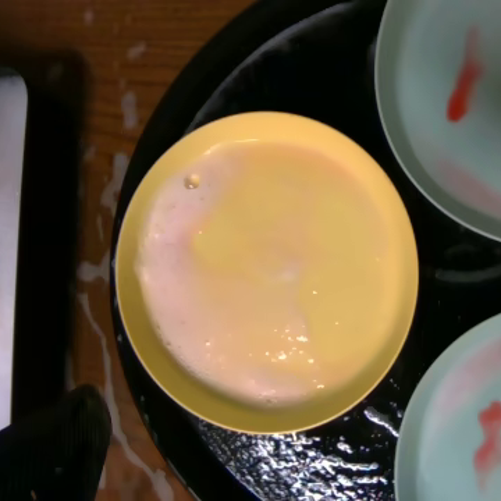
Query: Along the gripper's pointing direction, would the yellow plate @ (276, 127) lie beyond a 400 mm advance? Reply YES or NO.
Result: NO
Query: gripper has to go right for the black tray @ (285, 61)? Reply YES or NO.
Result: NO
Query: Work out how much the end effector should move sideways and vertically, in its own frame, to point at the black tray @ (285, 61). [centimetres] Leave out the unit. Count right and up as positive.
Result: (-2.1, 6.1)
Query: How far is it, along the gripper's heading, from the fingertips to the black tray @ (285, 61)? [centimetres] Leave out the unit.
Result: 22.5
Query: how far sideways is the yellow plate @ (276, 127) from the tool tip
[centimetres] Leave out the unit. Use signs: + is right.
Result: -2.5
